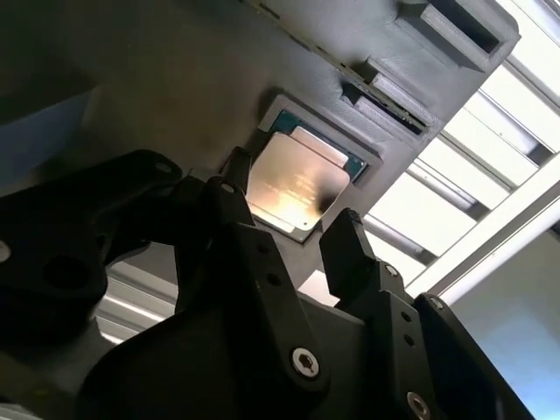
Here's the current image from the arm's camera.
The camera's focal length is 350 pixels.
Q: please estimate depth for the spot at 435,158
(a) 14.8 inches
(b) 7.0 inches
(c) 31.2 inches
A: b
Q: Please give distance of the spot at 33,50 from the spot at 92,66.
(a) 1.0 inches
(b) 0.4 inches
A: a
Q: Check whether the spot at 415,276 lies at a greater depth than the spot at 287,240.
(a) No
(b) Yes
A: b
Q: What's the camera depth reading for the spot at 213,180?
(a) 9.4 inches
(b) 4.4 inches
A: b
